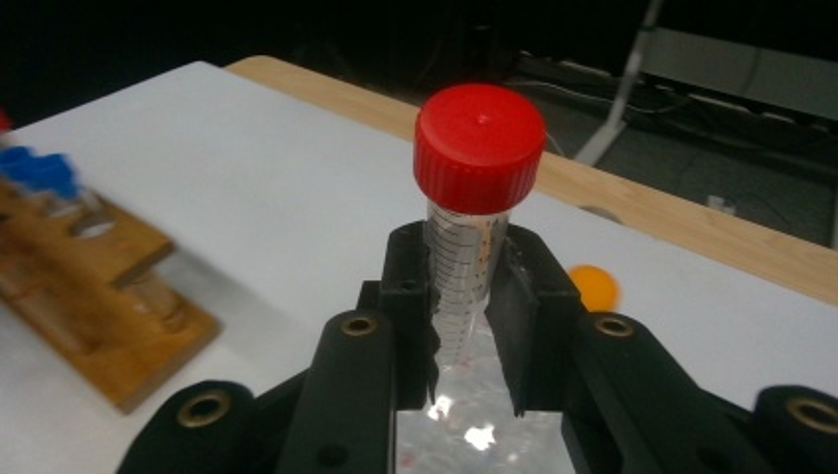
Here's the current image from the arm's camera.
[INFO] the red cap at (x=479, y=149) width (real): 1.6 centimeters.
